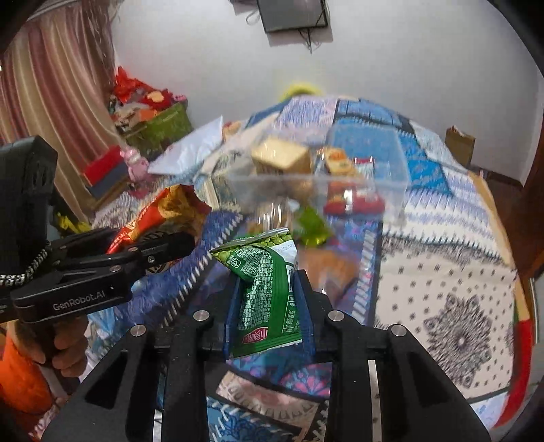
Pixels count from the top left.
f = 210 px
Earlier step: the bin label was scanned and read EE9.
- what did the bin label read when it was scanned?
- The bin label read EE9.
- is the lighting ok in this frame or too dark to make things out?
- The lighting is fine, bright enough to make out the main objects.
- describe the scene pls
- A black gripper is over patterned fabric with a shiny green packet near its jaws, and a clear bin of assorted items sits behind it.
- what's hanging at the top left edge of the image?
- It's a brownish curtain.
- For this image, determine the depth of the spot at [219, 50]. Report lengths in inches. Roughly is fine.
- 43in
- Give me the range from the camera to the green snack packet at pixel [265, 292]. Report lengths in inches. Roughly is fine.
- 4in
